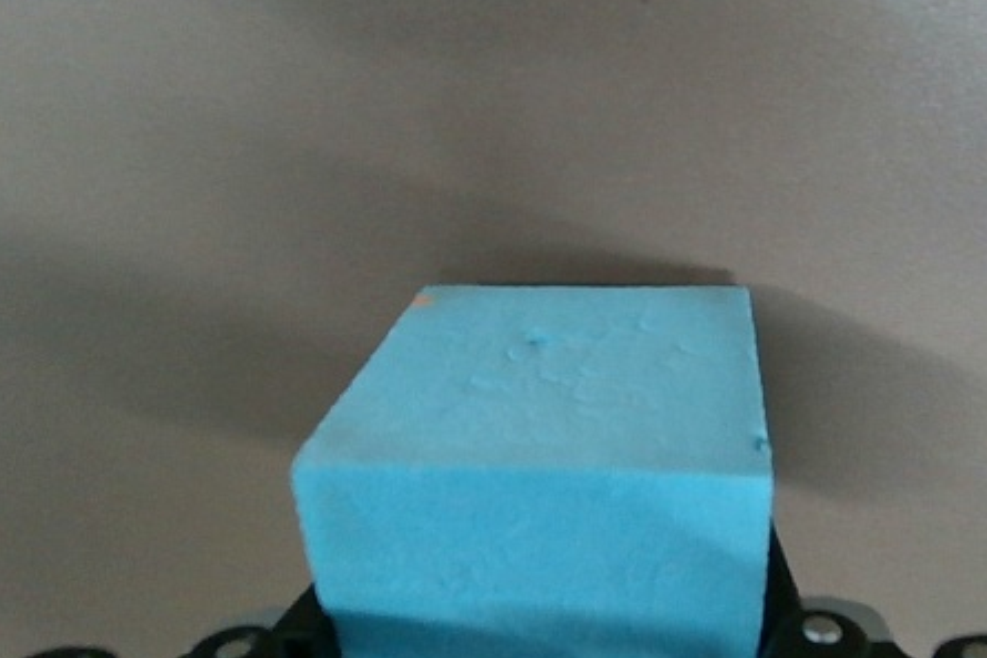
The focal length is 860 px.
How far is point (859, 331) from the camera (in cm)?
16.2
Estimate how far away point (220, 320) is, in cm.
18.2
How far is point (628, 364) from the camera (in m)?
0.130
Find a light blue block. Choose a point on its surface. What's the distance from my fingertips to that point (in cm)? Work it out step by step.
Where the fingertips would meet: at (567, 543), depth ≈ 16.4 cm
Light blue block: at (533, 492), depth ≈ 10.7 cm
Ahead = object depth − fingertip depth = 10.7 − 16.4 = -5.7 cm
Right of the fingertips ≈ -0.1 cm
Down from the fingertips ≈ -2.7 cm
Straight-line distance = √(ahead² + right² + down²) = √((-5.7)² + (-0.1)² + (-2.7)²) = 6.3 cm
